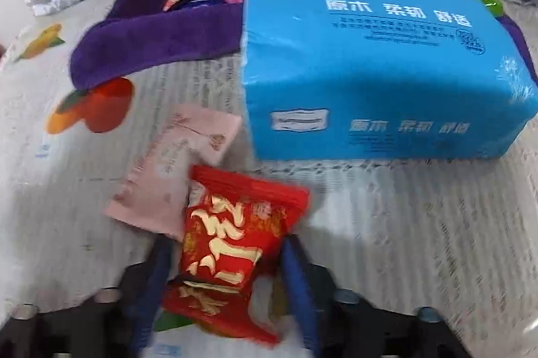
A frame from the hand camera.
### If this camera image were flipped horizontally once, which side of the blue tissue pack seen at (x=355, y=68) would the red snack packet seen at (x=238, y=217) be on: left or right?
right

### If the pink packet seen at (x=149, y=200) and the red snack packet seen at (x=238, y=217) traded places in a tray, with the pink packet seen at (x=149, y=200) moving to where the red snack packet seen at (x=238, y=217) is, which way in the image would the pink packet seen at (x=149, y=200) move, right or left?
right

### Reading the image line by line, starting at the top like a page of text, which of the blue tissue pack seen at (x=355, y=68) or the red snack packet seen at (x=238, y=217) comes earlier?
the blue tissue pack

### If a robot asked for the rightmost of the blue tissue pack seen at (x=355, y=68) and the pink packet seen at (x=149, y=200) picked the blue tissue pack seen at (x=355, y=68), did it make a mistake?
no

